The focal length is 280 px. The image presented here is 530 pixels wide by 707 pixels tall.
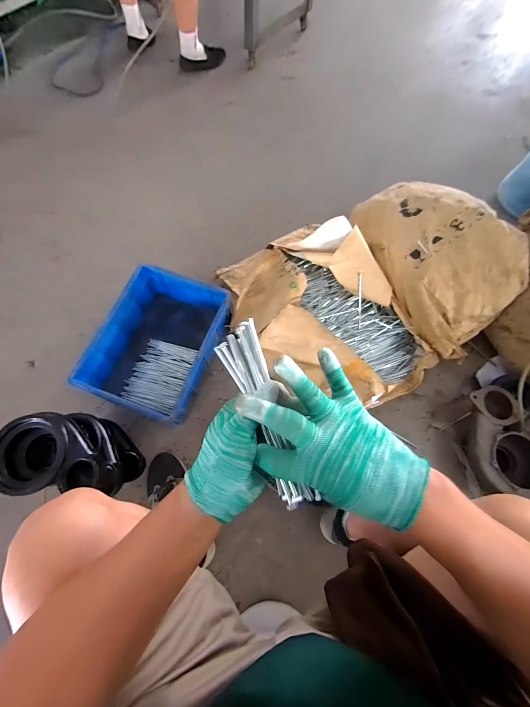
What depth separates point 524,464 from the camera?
28.82 inches

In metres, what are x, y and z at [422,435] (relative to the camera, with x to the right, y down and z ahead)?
(0.469, 0.244, 0.825)

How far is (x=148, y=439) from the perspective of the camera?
810 mm

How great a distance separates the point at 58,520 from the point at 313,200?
3.955ft

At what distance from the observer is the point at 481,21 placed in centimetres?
166.7

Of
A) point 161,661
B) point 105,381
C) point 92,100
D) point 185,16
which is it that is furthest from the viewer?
point 92,100

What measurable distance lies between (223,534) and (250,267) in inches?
30.90

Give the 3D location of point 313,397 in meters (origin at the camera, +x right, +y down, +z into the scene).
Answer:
(0.045, 0.041, 0.260)

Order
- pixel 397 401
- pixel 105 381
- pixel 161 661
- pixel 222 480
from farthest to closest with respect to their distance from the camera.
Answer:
pixel 397 401 > pixel 105 381 > pixel 161 661 > pixel 222 480

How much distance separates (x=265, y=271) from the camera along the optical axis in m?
0.881

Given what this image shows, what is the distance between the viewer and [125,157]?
1.440 m

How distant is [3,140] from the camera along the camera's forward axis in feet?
3.845

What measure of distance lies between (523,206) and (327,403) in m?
1.330

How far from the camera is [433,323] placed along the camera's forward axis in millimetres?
806

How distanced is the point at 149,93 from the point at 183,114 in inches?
6.85

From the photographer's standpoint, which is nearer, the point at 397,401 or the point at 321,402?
the point at 321,402

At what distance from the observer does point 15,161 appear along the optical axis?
1.215 metres

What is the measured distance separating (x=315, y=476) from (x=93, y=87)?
1.935 metres

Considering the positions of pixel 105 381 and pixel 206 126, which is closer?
pixel 105 381

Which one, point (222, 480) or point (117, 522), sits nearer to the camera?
point (222, 480)

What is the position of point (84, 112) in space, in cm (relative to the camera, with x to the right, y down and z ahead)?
(-86.0, -114.3, 131.5)

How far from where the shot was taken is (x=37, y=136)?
1241 mm

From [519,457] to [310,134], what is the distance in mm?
1493
